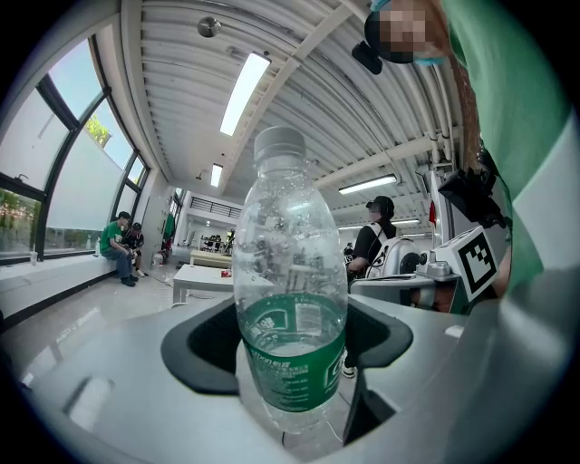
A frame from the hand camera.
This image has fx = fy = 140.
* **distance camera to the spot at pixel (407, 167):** 2.0 m
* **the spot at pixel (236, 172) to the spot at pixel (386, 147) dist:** 3.3 m
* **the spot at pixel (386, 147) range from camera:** 1.7 m
